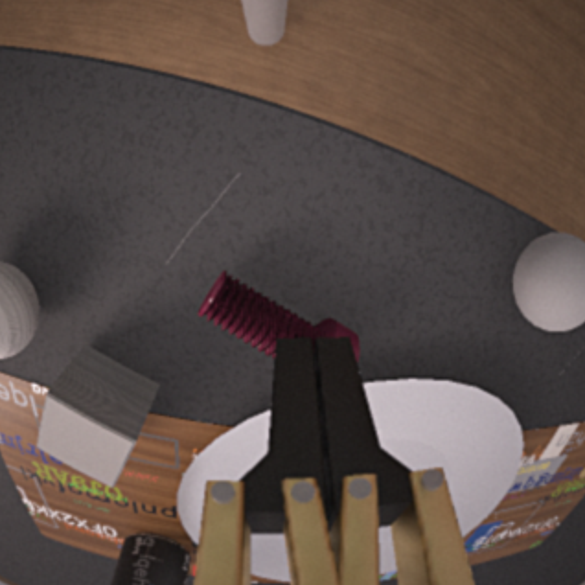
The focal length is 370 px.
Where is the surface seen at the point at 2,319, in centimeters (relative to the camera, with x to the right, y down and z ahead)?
(-11.2, 1.3, 11.1)

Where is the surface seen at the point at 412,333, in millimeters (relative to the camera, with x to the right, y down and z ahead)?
(55, 19, 161)

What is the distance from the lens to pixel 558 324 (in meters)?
0.12

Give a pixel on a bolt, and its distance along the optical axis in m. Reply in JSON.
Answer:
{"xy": [263, 317], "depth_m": 0.129}

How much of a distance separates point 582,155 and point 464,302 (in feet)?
4.04

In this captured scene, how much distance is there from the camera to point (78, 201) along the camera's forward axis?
130 mm

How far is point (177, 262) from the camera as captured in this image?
0.14m

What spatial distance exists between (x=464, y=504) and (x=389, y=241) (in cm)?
19.6

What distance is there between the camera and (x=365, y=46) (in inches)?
30.31

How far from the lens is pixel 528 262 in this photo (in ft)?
0.42

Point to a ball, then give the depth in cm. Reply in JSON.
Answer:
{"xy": [558, 282], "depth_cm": 11.6}

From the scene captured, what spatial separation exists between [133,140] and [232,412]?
0.13m

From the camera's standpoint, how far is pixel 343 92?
0.82m

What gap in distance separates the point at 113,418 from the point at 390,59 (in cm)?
97.2

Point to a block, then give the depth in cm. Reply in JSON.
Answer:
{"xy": [94, 414], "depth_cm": 12.5}

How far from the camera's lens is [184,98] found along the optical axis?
0.387 feet

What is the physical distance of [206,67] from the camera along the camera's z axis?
0.77 metres
